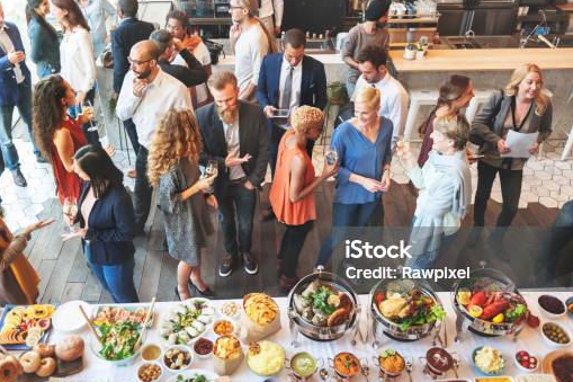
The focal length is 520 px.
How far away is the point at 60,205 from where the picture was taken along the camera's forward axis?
15.1ft

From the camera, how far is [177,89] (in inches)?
140

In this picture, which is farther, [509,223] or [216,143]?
[509,223]

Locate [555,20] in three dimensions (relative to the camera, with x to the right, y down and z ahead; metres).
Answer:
(3.99, -2.52, 7.76)

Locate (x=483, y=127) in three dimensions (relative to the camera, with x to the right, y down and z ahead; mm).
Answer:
(1416, -455, 3761)

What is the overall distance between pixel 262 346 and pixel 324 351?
11.8 inches

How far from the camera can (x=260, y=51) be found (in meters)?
4.25

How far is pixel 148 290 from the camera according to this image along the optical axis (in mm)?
3810

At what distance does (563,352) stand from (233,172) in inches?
86.0

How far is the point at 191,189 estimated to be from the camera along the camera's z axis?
3017 millimetres

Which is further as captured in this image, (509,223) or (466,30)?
(466,30)

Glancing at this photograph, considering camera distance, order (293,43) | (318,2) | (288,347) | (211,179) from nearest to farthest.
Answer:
(288,347), (211,179), (293,43), (318,2)

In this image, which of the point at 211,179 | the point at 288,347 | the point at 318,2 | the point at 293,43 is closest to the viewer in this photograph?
the point at 288,347

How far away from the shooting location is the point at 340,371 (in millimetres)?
2321

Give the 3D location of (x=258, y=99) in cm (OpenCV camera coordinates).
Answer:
(-23, -74, 418)

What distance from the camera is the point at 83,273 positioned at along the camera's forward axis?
3.92 metres

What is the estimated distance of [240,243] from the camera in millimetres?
3986

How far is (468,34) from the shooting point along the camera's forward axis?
23.5ft

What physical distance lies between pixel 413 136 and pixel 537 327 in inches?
130

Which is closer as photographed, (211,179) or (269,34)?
(211,179)

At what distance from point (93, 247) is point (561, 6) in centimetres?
768

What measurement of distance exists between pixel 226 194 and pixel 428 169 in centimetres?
140

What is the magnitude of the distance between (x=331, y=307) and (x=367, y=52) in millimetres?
1952
